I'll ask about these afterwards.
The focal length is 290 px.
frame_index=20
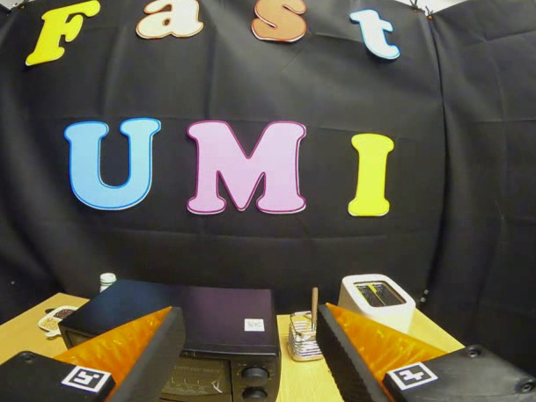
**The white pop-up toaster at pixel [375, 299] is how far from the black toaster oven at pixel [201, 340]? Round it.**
0.35 meters.

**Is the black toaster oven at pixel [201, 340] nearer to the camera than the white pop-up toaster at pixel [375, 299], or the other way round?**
The black toaster oven.

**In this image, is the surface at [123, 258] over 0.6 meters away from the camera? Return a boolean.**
True

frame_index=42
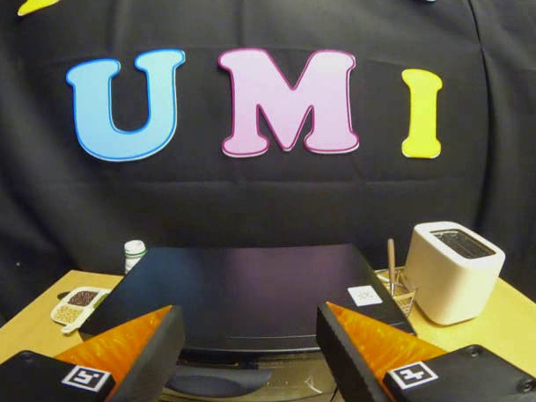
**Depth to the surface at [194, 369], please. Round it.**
0.22 meters.

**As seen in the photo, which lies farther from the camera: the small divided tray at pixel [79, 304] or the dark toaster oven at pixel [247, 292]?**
The small divided tray.

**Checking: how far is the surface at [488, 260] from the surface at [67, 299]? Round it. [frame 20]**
1.42 meters.

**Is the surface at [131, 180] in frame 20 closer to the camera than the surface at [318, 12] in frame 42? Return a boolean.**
False

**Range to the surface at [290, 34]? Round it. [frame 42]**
0.63 meters.

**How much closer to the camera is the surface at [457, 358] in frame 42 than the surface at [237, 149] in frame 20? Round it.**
0.77 meters.

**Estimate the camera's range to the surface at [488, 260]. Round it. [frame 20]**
0.79 meters.

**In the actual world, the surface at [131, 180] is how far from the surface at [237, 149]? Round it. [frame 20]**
0.34 meters.

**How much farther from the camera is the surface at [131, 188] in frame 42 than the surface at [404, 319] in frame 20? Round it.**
0.18 meters.

